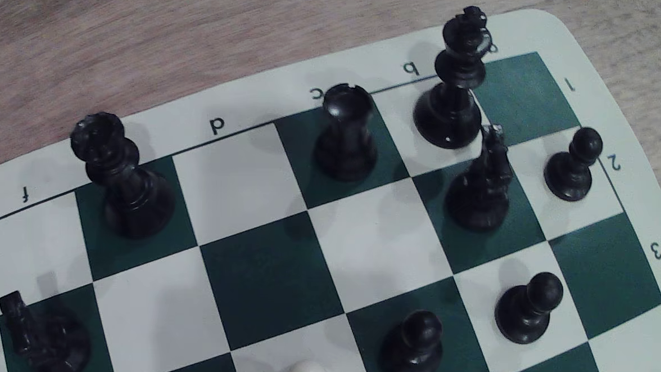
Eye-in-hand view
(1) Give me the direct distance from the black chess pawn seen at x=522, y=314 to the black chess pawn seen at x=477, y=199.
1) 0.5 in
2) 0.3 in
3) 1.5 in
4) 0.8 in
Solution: 3
